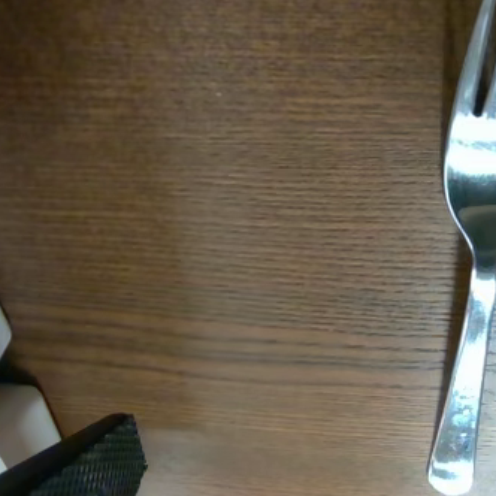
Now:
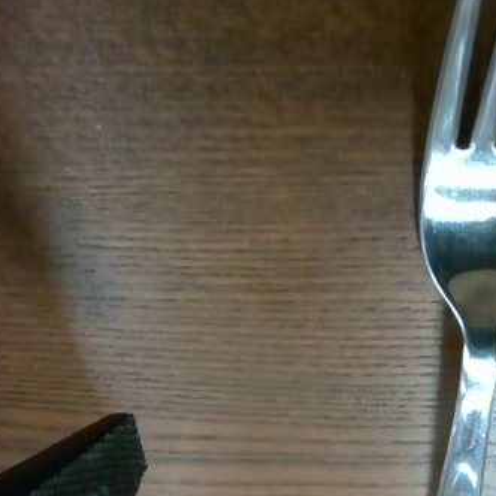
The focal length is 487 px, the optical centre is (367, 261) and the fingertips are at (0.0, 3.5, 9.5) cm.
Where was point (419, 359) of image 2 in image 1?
[438, 279]
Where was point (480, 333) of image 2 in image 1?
[485, 260]
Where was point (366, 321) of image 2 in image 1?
[400, 248]
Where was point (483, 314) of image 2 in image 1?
[488, 244]
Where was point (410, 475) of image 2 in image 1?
[426, 379]
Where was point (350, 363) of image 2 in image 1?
[385, 282]
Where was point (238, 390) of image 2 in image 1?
[298, 301]
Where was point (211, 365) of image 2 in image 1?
[280, 280]
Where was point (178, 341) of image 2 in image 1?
[257, 260]
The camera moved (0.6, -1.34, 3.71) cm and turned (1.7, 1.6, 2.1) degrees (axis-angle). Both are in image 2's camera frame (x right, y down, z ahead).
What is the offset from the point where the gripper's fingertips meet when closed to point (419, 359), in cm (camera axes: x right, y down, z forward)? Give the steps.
Same point in image 1: (438, 279)
Lens distortion: small
With the camera's turn undone = (438, 279) rotated by (-1.7, -1.6, -2.1) degrees = (425, 291)
Shift in y = 291 - 359 = -68 px
Pixels from centre = 291 - 261 = 30 px
Depth = (focal length * move down - pixels from centre * move ahead) / shift = (487 * (-1.34) - 30 * 3.71) / (-68) = (-652.58 - 111.3) / (-68) = -763.88 / (-68) = 11.2 cm
Right of the camera = (x - centre x) * depth / focal length = (419 - 367) * 11.2 / 487 = 1.2 cm
Down from the camera = (y - centre y) * depth / focal length = (359 - 261) * 11.2 / 487 = 2.3 cm
Offset = (right, down, depth) - fingertips = (1.2, 2.3, 11.2) - (0.0, 3.5, 9.5) = (1.2, -1.2, 1.7) cm
Between the fingers? no
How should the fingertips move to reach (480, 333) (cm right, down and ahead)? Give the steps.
Same point in image 1: (485, 260)
Lens distortion: small
With the camera's turn undone = (485, 260) rotated by (-1.7, -1.6, -2.1) degrees = (471, 270)
Shift in y = 270 - 333 = -63 px
Pixels from centre = 270 - 261 = 9 px
Depth = (focal length * move down - pixels from centre * move ahead) / shift = (487 * (-1.34) - 9 * 3.71) / (-63) = (-652.58 - 33.39) / (-63) = -685.97 / (-63) = 10.9 cm
Right of the camera = (x - centre x) * depth / focal length = (480 - 367) * 10.9 / 487 = 2.5 cm
Down from the camera = (y - centre y) * depth / focal length = (333 - 261) * 10.9 / 487 = 1.6 cm
Offset = (right, down, depth) - fingertips = (2.5, 1.6, 10.9) - (0.0, 3.5, 9.5) = (2.5, -1.9, 1.4) cm
Between the fingers? no
